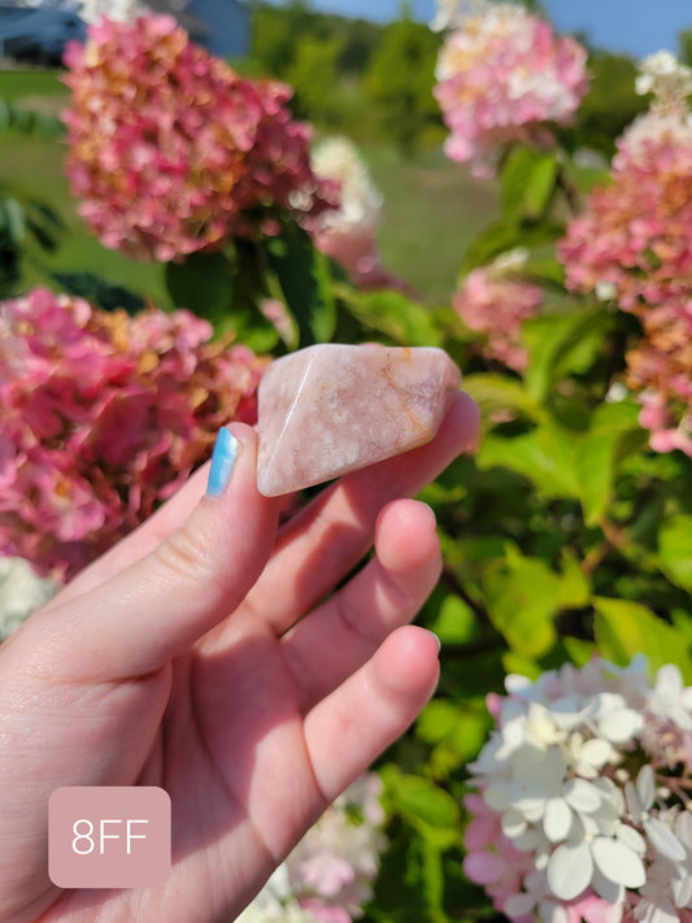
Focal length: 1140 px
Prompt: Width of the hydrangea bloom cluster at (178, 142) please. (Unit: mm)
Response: 143 mm

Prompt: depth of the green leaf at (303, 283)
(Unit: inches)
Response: 23.1 in

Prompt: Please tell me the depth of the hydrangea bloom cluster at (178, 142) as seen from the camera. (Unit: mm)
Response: 560 mm

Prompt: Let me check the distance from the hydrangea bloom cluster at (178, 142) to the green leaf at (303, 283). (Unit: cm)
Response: 9.3 cm

